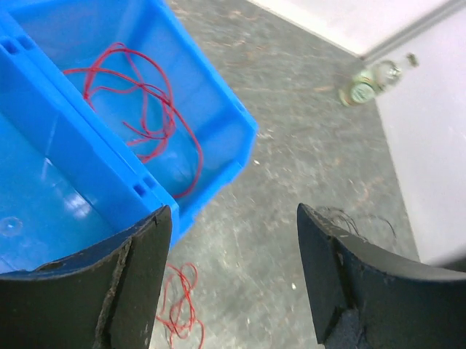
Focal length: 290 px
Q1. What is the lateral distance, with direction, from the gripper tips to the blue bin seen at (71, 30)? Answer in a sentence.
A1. Compared with the fingertips, the blue bin seen at (71, 30) sits off to the side by 0.16 metres to the left.

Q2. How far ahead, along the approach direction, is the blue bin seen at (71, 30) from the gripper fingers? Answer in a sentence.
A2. The axial distance from the jaws to the blue bin seen at (71, 30) is 0.20 metres.

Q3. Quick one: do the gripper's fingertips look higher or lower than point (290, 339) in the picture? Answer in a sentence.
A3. In the picture, the gripper's fingertips appear higher than point (290, 339).

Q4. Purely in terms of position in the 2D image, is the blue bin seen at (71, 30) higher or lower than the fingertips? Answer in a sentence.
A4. In the 2D image, the blue bin seen at (71, 30) appears higher than the fingertips.

